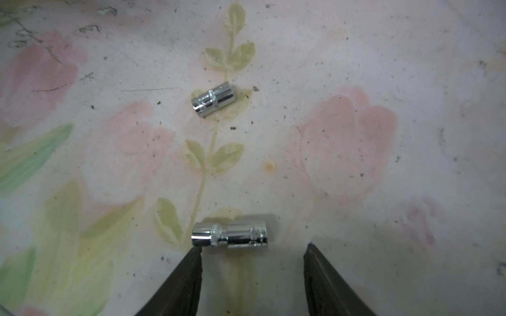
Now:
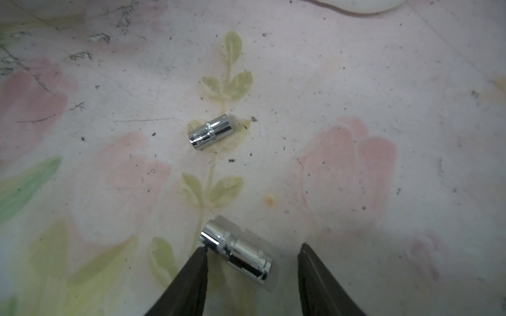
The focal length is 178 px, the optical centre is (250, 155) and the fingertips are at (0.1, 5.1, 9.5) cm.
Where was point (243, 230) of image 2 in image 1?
[243, 193]
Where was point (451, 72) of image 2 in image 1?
[459, 42]
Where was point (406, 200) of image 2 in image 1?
[405, 168]
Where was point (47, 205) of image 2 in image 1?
[60, 167]
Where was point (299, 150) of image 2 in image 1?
[299, 119]
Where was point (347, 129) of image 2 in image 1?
[348, 99]
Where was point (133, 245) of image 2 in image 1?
[140, 205]
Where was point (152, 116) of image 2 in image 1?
[157, 85]
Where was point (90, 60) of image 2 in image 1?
[99, 33]
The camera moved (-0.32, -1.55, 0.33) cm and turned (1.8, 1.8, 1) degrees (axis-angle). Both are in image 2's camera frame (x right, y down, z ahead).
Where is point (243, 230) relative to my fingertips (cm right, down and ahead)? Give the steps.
Match in image 1: (243, 193)
Lens distortion: small, but non-square pixels can throw off triangulation
Depth by eye ≈ 10.2 cm
Right of the camera ≈ -0.4 cm
Down from the camera ≈ 4.0 cm
Offset = (right, down, depth) − fingertips = (-0.4, 4.0, 10.2) − (0.1, 5.1, 9.5) = (-0.5, -1.1, 0.7) cm
Between the fingers? maybe
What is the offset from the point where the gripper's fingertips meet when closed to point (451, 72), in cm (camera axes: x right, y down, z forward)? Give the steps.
Match in image 1: (459, 42)
Lens distortion: small
Corrected for the turn = (459, 42) rotated by (-1.8, -1.8, -1) degrees = (441, 50)
Parallax in y = 50 − 72 = -22 px
Pixels from centre = 50 − 155 = -105 px
Depth = (focal length × move down − pixels from centre × move ahead) ÷ parallax = (178 × (-1.55) − (-105) × 0.33) ÷ (-22) = (-275.9 − (-34.65)) ÷ (-22) = -241.25 ÷ (-22) = 11.0 cm
Right of the camera ≈ 12.6 cm
Down from the camera ≈ -4.8 cm
Offset = (right, down, depth) − fingertips = (12.6, -4.8, 11.0) − (0.1, 5.1, 9.5) = (12.5, -9.9, 1.5) cm
Between the fingers? no
